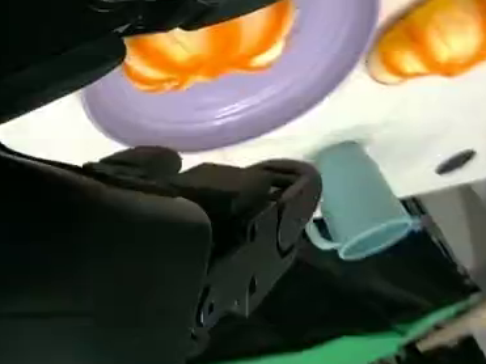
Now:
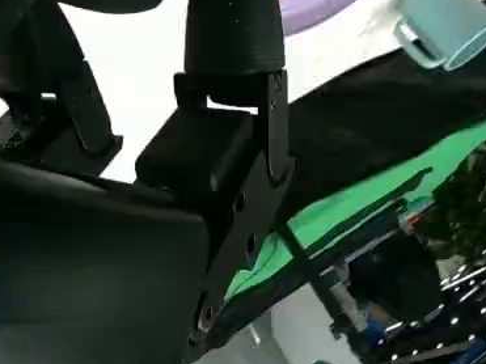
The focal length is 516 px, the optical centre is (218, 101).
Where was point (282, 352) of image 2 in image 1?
out of view
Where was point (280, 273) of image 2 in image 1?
out of view
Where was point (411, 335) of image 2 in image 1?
out of view
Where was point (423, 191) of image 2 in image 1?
out of view
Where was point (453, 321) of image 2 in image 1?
out of view
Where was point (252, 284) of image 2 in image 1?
out of view
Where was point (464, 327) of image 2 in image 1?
out of view
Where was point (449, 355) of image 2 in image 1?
out of view
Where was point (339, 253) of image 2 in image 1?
out of view
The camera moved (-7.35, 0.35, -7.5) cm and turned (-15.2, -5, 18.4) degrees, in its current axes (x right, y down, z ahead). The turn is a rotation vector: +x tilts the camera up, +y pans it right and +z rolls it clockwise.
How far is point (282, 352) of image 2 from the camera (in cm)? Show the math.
Same point in image 1: out of view, so can't triangulate
Estimated depth: about 169.5 cm
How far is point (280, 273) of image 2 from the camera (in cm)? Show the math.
Same point in image 1: out of view, so can't triangulate
Estimated depth: about 107.5 cm
